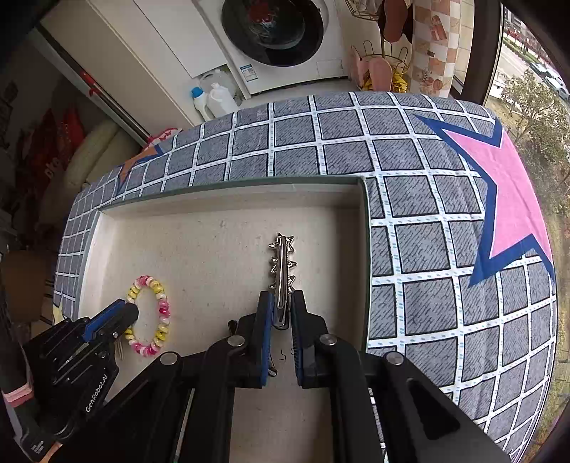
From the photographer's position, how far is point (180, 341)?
0.146 m

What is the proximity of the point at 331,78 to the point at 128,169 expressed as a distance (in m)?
1.198

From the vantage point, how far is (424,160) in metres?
0.138

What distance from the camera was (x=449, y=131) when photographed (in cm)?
13.7

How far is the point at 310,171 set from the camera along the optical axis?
0.164 meters

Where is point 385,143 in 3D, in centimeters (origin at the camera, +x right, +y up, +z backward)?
(8.8, 8.2, -15.2)

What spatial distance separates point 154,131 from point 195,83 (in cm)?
38.9

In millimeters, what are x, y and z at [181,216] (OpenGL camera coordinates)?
(-89, 25, -186)

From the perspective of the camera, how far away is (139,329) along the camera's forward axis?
161 mm

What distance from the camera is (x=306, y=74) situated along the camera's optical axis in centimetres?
92.6

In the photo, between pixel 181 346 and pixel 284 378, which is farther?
pixel 181 346

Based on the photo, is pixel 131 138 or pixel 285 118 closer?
pixel 285 118

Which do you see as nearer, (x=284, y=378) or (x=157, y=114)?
(x=284, y=378)

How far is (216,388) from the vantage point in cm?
5.1

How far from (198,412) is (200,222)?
6.11 inches

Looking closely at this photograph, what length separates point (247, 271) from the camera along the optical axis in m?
0.149

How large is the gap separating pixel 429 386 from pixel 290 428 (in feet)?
0.345
